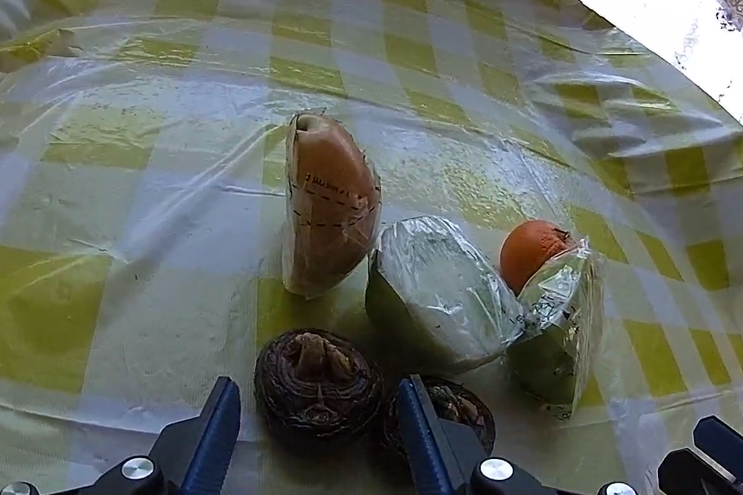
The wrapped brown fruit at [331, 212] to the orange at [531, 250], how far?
0.113 m
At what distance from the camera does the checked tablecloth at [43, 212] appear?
0.151 m
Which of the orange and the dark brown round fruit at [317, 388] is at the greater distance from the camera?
the orange
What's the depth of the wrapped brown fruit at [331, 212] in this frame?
0.126 m
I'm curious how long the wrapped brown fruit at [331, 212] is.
0.057 m
